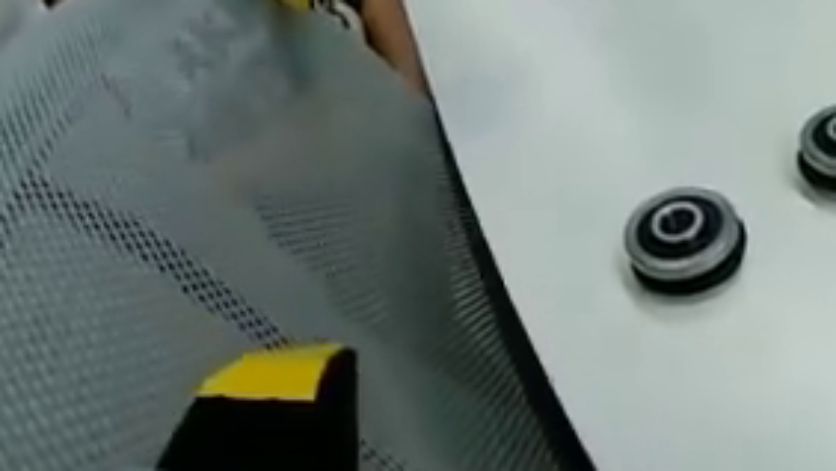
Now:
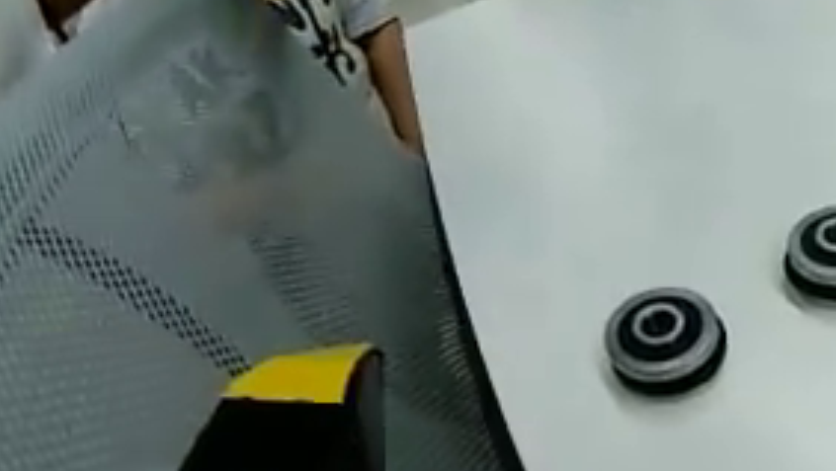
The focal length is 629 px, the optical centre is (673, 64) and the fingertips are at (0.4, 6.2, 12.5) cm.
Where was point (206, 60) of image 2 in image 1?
[203, 25]
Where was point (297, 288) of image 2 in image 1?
[303, 238]
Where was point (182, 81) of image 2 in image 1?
[179, 50]
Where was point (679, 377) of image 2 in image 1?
[699, 274]
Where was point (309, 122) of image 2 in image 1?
[310, 81]
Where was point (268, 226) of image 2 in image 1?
[271, 179]
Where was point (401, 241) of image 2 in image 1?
[410, 181]
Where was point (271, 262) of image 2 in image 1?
[275, 213]
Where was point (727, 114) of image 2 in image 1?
[729, 31]
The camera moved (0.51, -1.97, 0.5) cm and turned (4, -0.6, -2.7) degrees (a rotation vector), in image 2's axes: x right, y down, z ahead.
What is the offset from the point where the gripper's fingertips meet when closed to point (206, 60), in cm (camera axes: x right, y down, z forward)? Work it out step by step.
In image 1: (203, 25)
Lens distortion: too large to triangulate
Estimated depth ≈ 24.3 cm
Right of the camera ≈ -22.7 cm
Down from the camera ≈ -0.2 cm
Offset = (right, down, depth) − fingertips = (-22.7, -0.2, 24.3) − (0.4, 6.2, 12.5) = (-23.1, -6.4, 11.8) cm
If I closed now, would that point be between the fingertips? no
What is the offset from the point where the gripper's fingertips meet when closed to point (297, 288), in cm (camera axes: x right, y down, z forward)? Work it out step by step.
In image 1: (303, 238)
Lens distortion: too large to triangulate
Estimated depth ≈ 21.0 cm
Right of the camera ≈ -15.2 cm
Down from the camera ≈ 9.1 cm
Offset = (right, down, depth) − fingertips = (-15.2, 9.1, 21.0) − (0.4, 6.2, 12.5) = (-15.6, 2.9, 8.5) cm
If I closed now, would that point be between the fingertips? no
